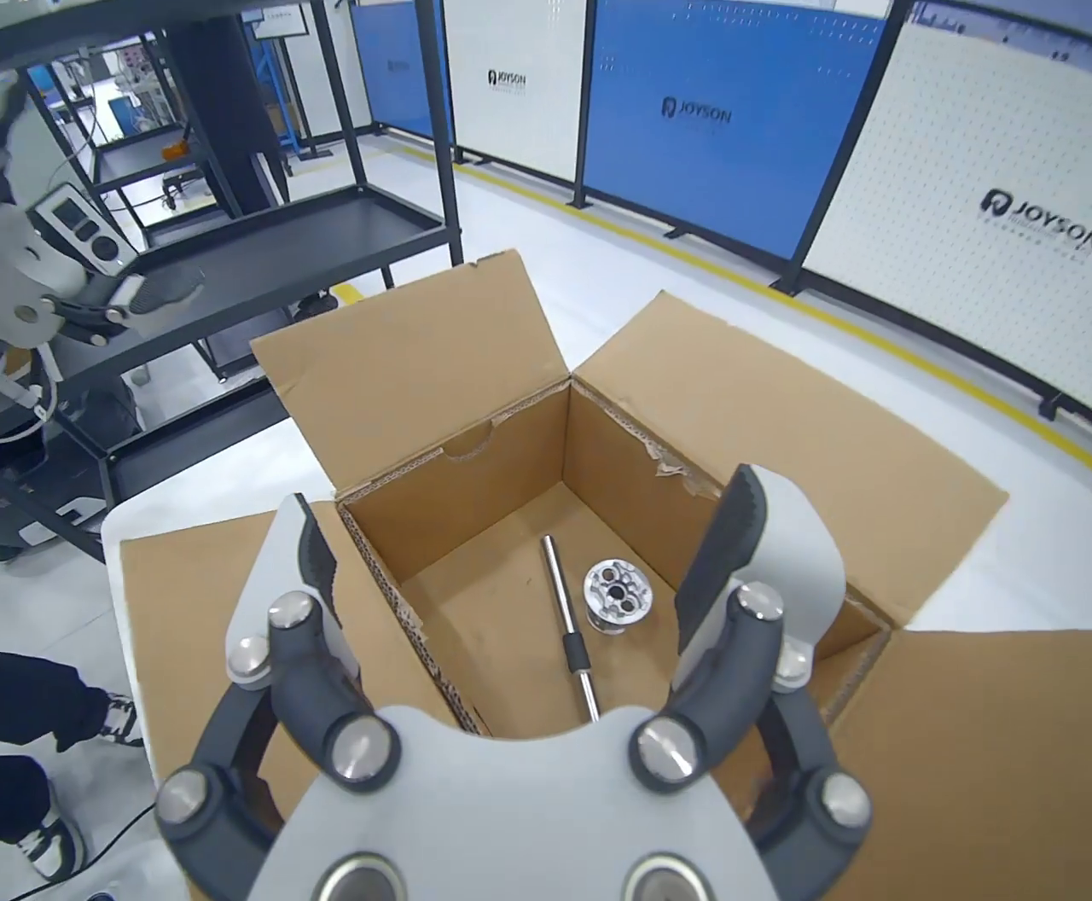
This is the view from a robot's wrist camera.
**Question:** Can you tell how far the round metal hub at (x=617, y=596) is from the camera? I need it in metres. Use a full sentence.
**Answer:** From where the picture was taken, the round metal hub at (x=617, y=596) is about 0.35 m away.

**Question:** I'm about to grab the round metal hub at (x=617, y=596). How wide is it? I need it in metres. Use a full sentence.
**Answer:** A grasp on the round metal hub at (x=617, y=596) requires a jaw opening of about 0.06 m.

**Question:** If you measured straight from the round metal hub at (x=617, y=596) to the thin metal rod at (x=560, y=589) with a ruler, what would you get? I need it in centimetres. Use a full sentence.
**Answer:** Measured in 3D, the distance from the round metal hub at (x=617, y=596) to the thin metal rod at (x=560, y=589) is 6 cm.

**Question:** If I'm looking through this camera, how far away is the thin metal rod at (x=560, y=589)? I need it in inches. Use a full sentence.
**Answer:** The range from the camera to the thin metal rod at (x=560, y=589) is 16 in.

